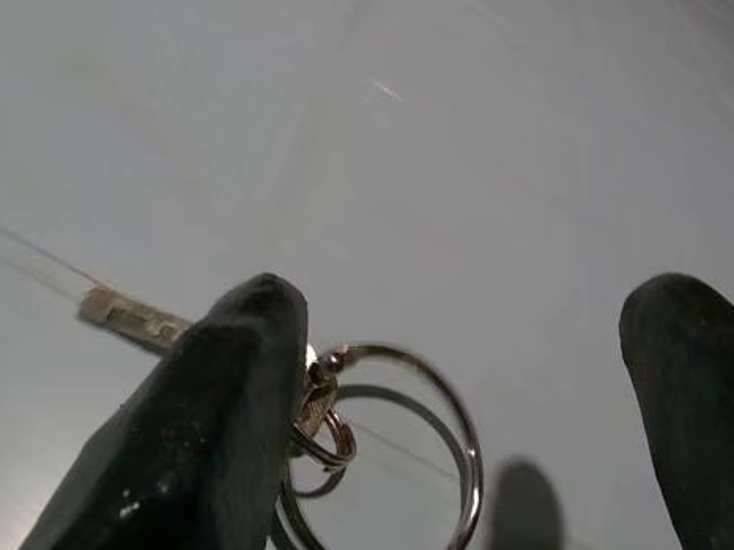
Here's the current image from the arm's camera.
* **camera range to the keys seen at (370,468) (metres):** 0.11
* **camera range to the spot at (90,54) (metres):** 0.15
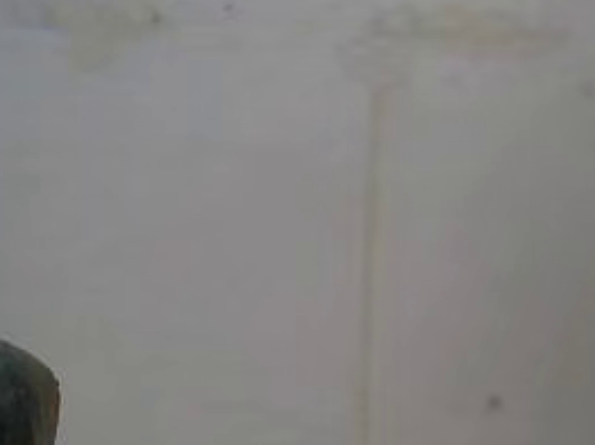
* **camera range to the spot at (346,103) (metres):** 0.74
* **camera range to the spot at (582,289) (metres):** 0.83
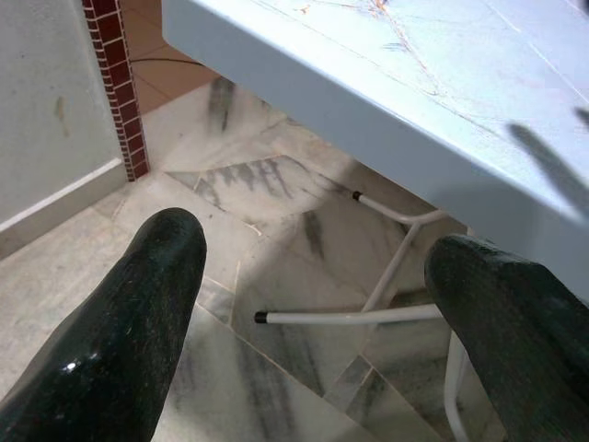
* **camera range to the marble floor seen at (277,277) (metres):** 0.92
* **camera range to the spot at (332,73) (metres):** 0.21
